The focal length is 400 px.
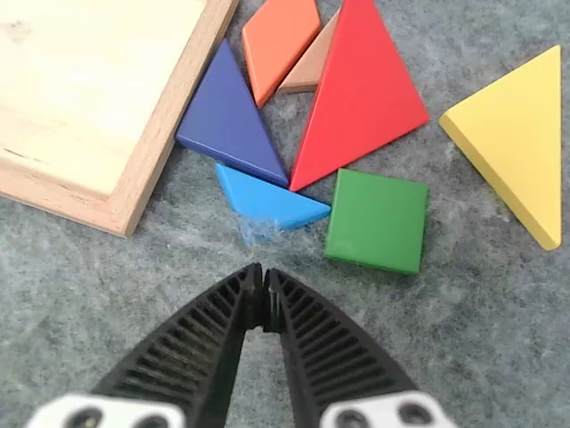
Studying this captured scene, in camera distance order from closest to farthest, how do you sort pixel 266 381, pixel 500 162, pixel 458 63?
pixel 266 381
pixel 500 162
pixel 458 63

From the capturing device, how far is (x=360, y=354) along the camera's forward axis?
0.09 m

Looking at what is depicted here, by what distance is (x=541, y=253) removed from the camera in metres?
0.16

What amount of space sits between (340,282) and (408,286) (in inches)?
1.02

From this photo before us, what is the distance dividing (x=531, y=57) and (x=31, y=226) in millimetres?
224

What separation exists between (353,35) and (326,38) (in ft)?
0.04

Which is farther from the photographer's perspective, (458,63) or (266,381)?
(458,63)

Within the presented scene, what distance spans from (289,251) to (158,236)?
0.05 metres

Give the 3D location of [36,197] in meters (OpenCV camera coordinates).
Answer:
(-0.085, -0.004, 0.143)

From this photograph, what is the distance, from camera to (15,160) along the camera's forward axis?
0.491 feet

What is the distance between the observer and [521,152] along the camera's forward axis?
0.540 ft

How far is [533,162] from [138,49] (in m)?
0.17

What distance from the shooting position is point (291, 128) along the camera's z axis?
0.17 m

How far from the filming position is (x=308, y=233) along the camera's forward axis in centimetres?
15.7

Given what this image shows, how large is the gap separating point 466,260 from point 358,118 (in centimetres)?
7.0

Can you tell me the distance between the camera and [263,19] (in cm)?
17.2

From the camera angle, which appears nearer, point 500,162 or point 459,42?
point 500,162

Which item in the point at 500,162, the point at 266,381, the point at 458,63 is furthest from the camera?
the point at 458,63

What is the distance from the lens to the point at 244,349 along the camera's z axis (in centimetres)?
14.3

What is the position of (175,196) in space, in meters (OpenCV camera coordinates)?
(-0.041, -0.005, 0.158)

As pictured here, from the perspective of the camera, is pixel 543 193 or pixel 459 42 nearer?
pixel 543 193

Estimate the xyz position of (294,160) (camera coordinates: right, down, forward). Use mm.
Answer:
(6, -20, 165)

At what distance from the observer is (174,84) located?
0.16 m
